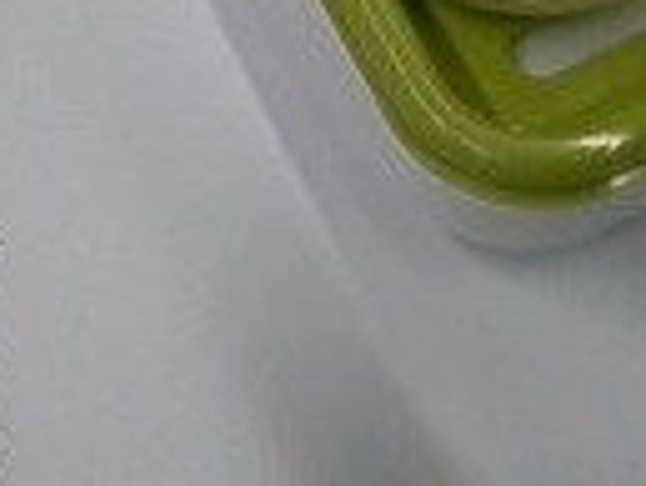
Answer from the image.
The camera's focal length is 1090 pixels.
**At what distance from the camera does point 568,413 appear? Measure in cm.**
16.8 cm

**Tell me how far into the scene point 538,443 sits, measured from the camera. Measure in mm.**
167 mm

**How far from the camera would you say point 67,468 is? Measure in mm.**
169 mm

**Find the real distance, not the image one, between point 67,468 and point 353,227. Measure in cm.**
6.0 cm

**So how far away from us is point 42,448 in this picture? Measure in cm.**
17.1 cm

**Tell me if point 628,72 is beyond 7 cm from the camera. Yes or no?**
yes

